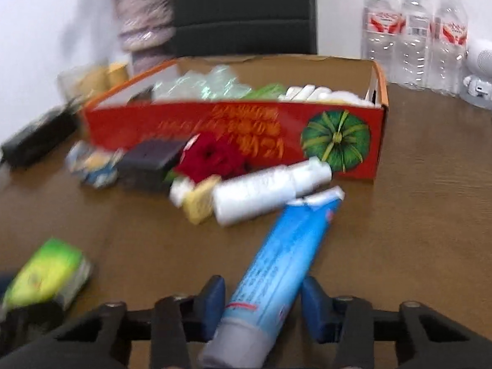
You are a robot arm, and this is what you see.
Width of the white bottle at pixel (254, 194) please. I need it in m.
Just about 0.030 m.
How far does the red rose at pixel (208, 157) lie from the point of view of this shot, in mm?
It's about 249 mm away.
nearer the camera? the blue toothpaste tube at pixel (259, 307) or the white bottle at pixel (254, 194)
That's the blue toothpaste tube.
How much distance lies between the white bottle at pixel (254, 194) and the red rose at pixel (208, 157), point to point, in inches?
My estimate is 2.3 in.
